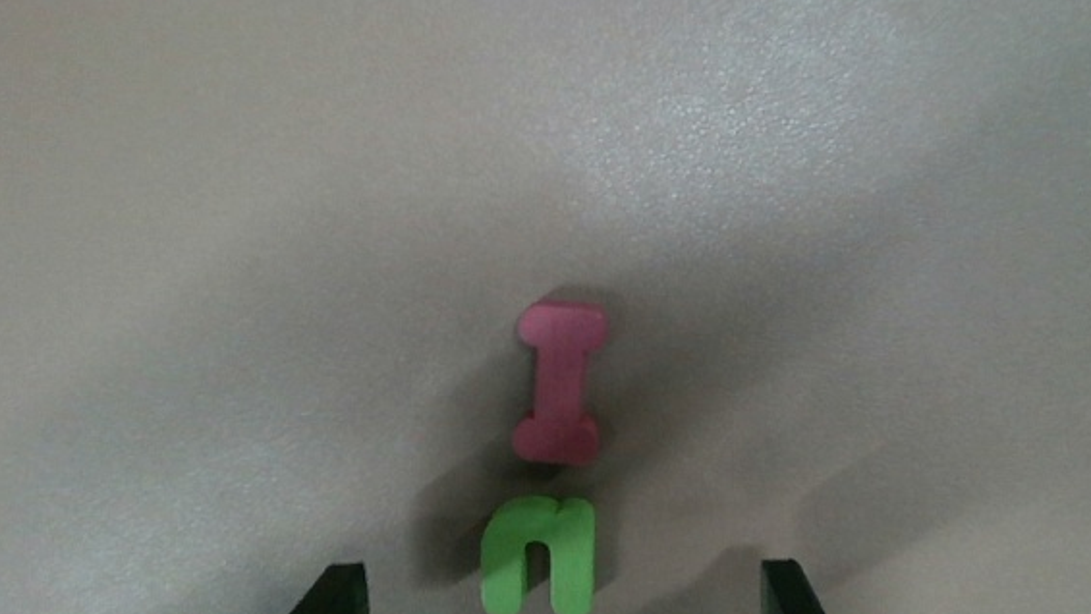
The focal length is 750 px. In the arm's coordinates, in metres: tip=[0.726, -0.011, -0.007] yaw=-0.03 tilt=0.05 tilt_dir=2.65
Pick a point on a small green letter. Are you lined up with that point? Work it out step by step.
Small green letter: at (572, 558)
Where the gripper would land: (565, 578)
Offset right in the image ≈ 0.003 m
Offset up in the image ≈ 0.008 m
Image right, in the arm's axes = (cos(yaw), sin(yaw)) = (cos(-0.03), sin(-0.03)) = (1.000, -0.030)
Image up, in the arm's axes = (-sin(yaw), cos(yaw)) = (0.030, 1.000)
Move = offset right × image right + offset up × image up = 0.003 × (1.000, -0.030) + 0.008 × (0.030, 1.000) = (0.003, 0.008) m
New position = tip + move = (0.726, -0.011) + (0.003, 0.008) = (0.729, -0.003) m
Distance to move = √(0.003² + 0.008²) = 0.009 m
Lined up (within 0.02 m)? 0.009 < 0.02, so yes
